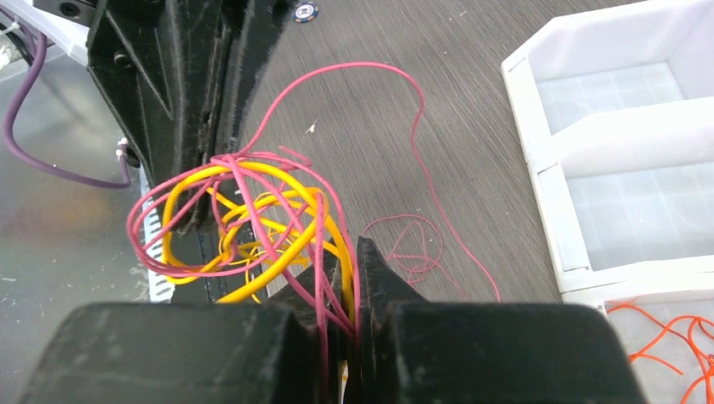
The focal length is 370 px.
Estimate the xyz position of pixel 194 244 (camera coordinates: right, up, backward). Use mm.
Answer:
(-182, -47, -409)

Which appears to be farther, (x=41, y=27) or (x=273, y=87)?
(x=273, y=87)

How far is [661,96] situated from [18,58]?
0.921 meters

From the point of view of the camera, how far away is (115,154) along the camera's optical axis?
49.2cm

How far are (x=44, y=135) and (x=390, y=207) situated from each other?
53.0 centimetres

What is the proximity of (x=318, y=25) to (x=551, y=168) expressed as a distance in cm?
36.8

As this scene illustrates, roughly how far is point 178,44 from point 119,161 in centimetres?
45.7

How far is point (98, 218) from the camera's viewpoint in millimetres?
454

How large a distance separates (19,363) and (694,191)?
0.697 metres

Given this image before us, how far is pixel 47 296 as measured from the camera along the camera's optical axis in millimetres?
423

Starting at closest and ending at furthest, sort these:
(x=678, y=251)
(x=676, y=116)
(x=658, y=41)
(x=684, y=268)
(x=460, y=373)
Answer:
(x=460, y=373) → (x=684, y=268) → (x=676, y=116) → (x=678, y=251) → (x=658, y=41)

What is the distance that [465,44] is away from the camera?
1.463 ft

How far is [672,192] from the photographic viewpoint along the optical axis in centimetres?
32.7

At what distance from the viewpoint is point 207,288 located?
1.267ft

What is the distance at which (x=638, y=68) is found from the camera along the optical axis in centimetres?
38.2

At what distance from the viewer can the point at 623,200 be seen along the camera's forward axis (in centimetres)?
33.3

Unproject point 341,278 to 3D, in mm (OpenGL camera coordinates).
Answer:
(-4, -21, -100)

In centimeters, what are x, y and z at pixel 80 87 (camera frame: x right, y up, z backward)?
(-42.9, 17.7, -56.5)

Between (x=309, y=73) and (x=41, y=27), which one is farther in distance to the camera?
(x=309, y=73)

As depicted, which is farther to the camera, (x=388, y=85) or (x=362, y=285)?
(x=388, y=85)

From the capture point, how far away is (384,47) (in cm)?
47.1

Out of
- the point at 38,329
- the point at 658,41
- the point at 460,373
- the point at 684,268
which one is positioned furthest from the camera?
the point at 38,329

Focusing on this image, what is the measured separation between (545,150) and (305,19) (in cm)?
37.9
